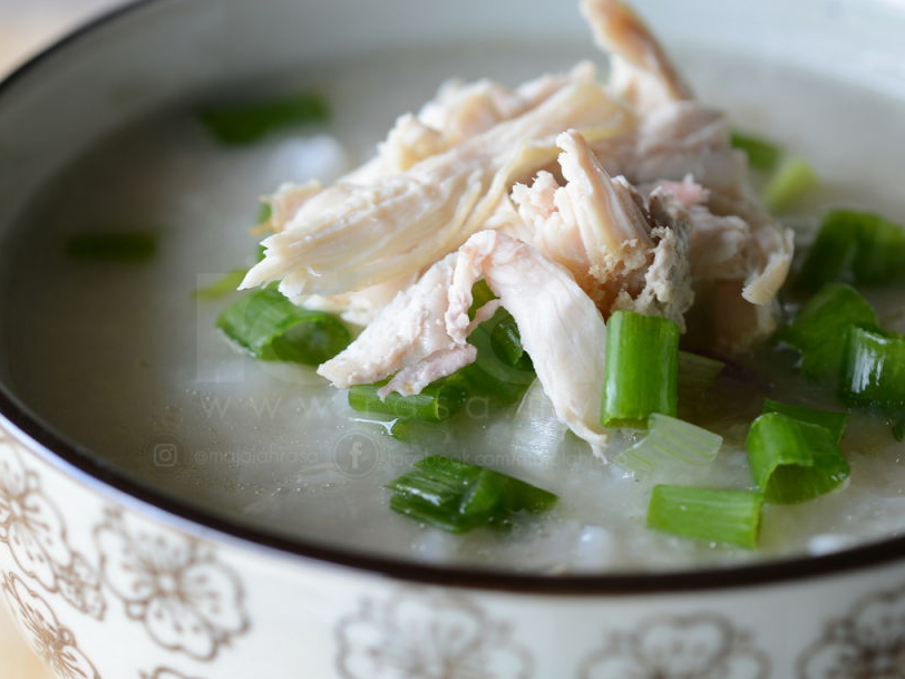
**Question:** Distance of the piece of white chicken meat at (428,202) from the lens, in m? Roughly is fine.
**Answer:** 0.18 m

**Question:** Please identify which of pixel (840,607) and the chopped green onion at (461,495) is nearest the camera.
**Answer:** pixel (840,607)

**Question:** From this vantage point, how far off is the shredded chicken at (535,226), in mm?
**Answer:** 177 mm

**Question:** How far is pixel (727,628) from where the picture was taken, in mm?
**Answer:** 139 mm

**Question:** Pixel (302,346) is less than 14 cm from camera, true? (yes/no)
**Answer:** no

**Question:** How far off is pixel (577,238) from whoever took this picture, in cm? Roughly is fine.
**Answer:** 17 cm

